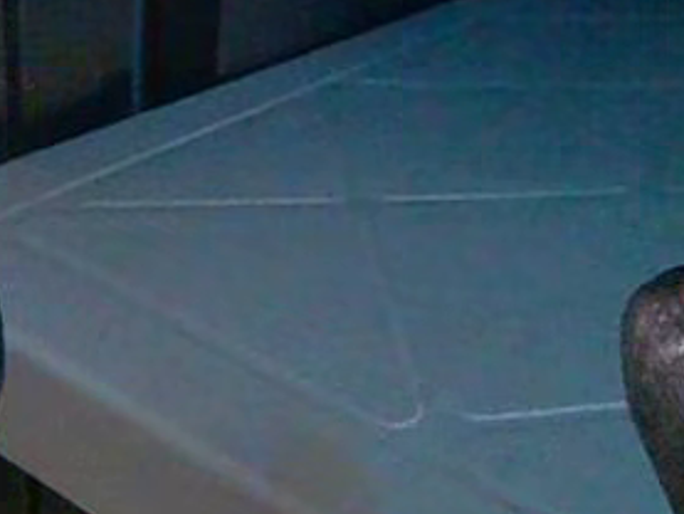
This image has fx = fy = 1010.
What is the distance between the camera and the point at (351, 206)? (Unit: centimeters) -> 29.3 cm or so.
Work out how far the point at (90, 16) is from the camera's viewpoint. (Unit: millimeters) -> Roughly 319 mm from the viewpoint.
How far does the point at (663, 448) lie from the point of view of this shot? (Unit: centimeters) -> Somewhere near 9.6 cm.
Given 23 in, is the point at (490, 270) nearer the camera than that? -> Yes
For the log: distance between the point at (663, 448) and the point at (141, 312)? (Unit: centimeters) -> Just about 15.7 cm.
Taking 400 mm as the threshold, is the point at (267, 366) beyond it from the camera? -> No
